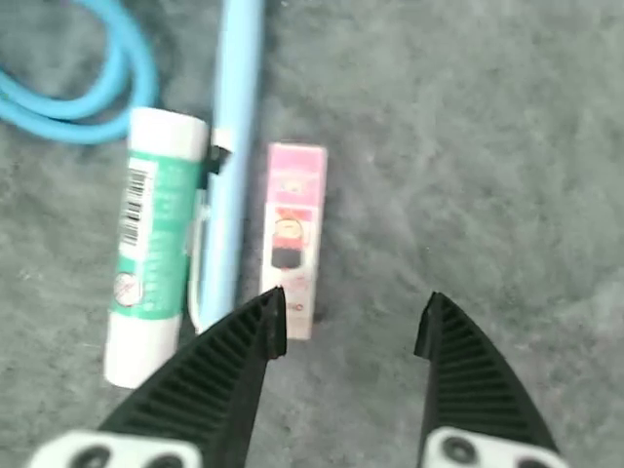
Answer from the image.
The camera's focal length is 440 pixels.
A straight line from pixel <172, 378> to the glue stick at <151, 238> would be 5 centimeters long.
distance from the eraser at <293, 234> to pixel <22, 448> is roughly 12 centimeters
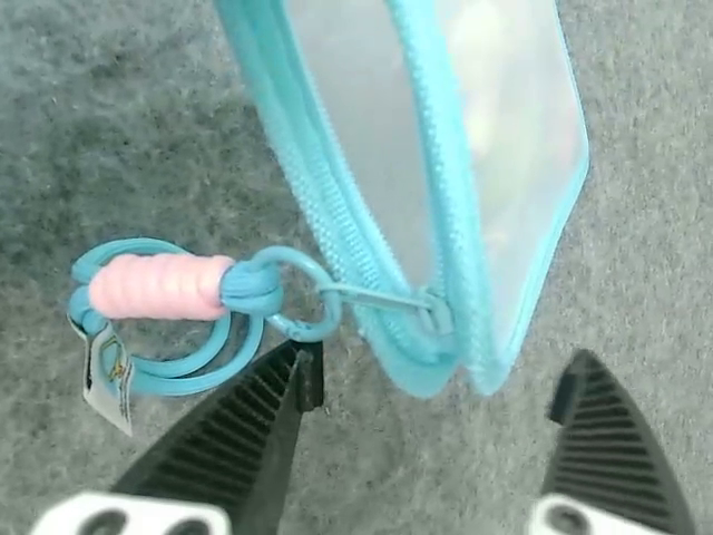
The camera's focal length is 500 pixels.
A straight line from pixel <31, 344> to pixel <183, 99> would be 10 centimeters long.
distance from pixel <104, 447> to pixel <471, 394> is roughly 15 centimeters
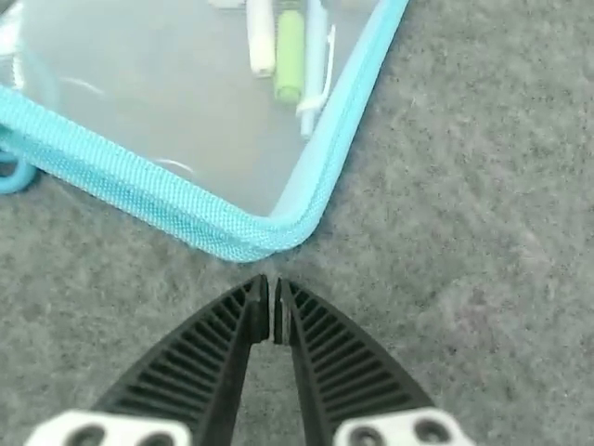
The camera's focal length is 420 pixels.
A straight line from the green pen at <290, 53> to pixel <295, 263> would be 10 centimeters long.
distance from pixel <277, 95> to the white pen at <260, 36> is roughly 3 centimeters
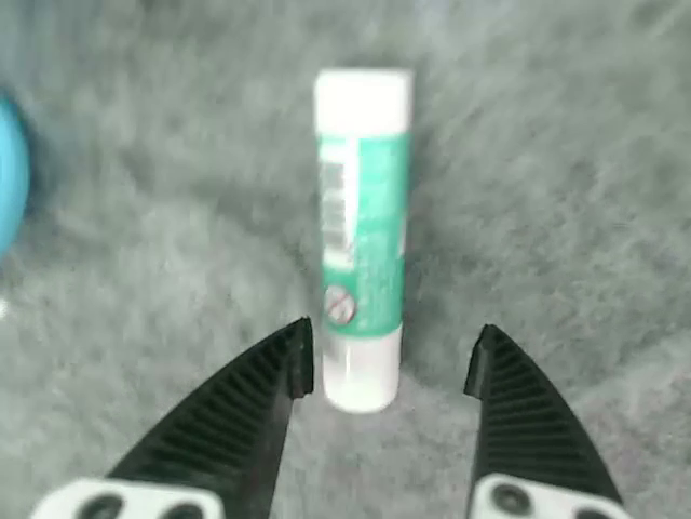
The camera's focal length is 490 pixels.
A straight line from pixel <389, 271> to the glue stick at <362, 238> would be 1 centimeter long.
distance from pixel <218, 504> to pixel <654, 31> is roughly 13 centimeters
